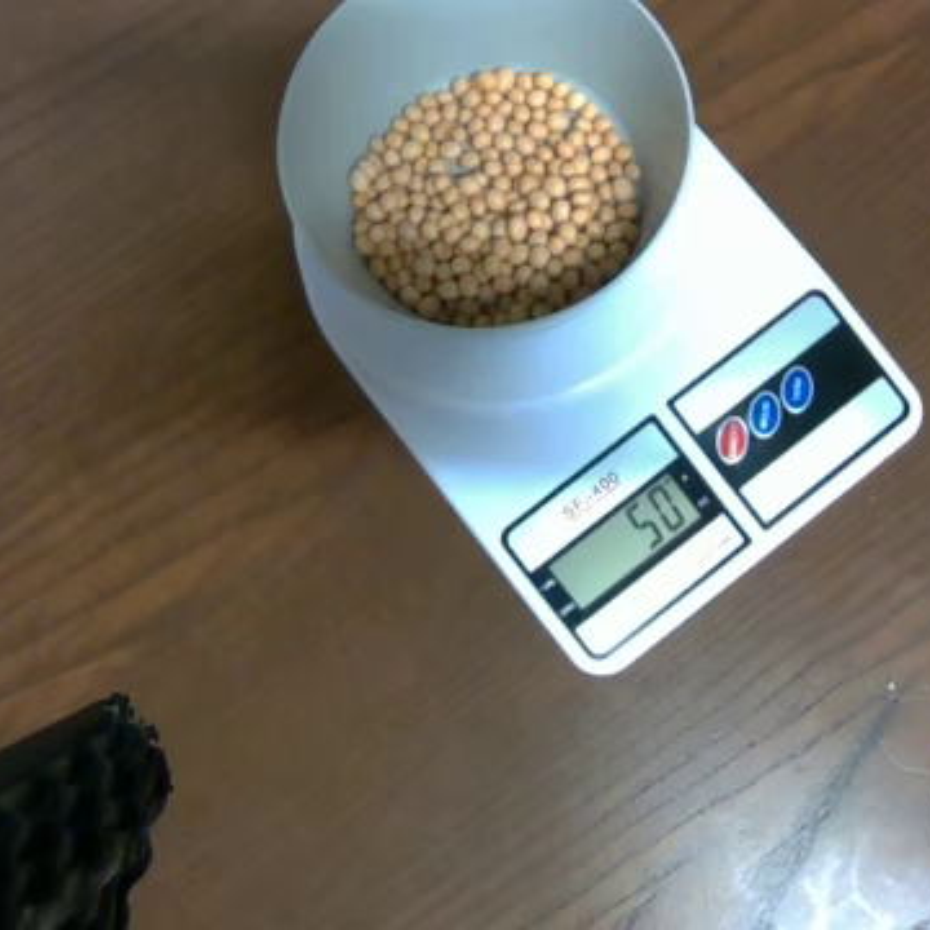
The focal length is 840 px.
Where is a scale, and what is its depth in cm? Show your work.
Position in the image: (636, 430)
Edge pixels: (380, 412), (725, 158)
Size in the image = √((725 − 380)² + (412 − 158)²) = 428 px
Physical size ≈ 15.1 cm
Depth = focal length × physical size ÷ size in the image = 840 × 15.1 ÷ 428 = 29.6 cm
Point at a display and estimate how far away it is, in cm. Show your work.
Position in the image: (660, 515)
Edge pixels: (566, 588), (687, 494)
Size in the image = √((687 − 566)² + (588 − 494)²) = 153 px
Physical size ≈ 5.2 cm
Depth = focal length × physical size ÷ size in the image = 840 × 5.2 ÷ 153 = 28.5 cm
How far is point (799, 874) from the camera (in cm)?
28.4
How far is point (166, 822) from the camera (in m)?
0.29
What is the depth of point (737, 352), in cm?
28.9
